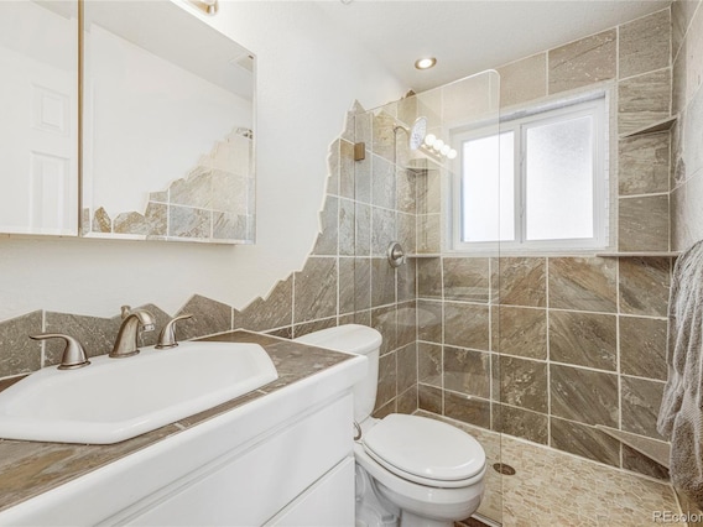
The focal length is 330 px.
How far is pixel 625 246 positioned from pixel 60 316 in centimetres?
240

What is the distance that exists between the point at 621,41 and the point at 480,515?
2446 mm

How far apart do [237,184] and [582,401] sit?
6.90 ft

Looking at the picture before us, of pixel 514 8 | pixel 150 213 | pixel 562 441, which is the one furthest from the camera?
pixel 562 441

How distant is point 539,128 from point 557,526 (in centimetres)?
211

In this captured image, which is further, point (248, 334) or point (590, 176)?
point (590, 176)

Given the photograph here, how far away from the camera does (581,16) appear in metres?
1.71

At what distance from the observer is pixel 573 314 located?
1891 mm

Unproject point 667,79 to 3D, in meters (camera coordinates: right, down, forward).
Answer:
(1.56, -0.91, 1.70)

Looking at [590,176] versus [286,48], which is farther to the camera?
[590,176]

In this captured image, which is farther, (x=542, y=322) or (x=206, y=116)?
(x=542, y=322)

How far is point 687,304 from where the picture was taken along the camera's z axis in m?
0.82

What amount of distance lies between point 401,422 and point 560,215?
158 centimetres

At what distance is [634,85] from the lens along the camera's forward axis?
1775mm

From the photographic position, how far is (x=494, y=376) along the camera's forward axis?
5.51 ft

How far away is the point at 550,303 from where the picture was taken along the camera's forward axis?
6.38 feet

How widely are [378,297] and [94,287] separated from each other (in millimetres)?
1265

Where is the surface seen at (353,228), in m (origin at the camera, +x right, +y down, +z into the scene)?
(0.00, -0.18, 1.71)

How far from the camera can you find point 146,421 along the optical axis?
467 millimetres

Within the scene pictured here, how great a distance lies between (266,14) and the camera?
1.26m

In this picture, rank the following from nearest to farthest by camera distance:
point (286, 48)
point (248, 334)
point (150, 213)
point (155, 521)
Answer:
point (155, 521)
point (150, 213)
point (248, 334)
point (286, 48)

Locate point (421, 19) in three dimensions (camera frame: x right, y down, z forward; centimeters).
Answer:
(34, -121, 163)

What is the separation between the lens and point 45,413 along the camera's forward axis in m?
0.58
